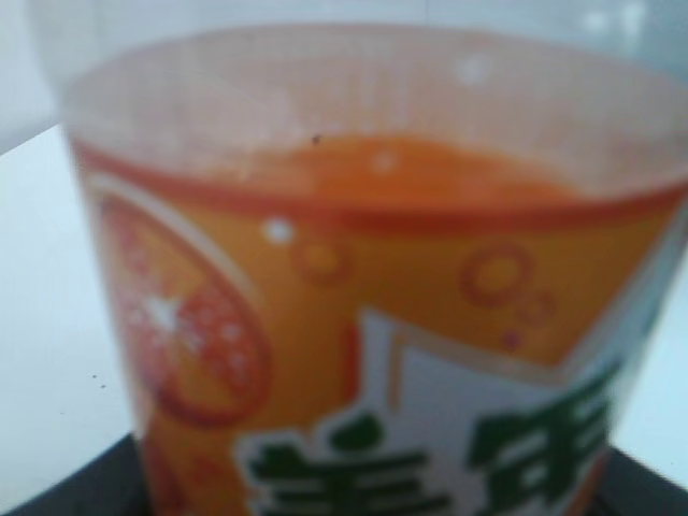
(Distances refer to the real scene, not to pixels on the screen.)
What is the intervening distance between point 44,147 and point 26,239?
0.549ft

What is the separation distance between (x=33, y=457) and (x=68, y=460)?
0.51 inches

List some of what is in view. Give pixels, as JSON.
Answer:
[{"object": "label", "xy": [364, 355]}]

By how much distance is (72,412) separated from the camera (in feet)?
0.688

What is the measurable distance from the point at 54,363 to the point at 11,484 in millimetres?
61

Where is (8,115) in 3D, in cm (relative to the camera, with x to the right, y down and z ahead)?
(-31.6, -11.7, 50.1)

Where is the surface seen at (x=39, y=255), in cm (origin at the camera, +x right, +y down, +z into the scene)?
(-17.7, 0.9, 31.0)

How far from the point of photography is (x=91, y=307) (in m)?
0.268

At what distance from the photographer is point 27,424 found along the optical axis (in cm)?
20.4

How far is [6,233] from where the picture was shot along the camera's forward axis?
332mm

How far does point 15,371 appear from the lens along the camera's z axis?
0.229 metres

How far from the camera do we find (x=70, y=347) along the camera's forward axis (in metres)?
0.243

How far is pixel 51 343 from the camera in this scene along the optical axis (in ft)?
0.805

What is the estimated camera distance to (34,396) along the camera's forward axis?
8.55 inches

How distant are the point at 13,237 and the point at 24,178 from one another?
96mm
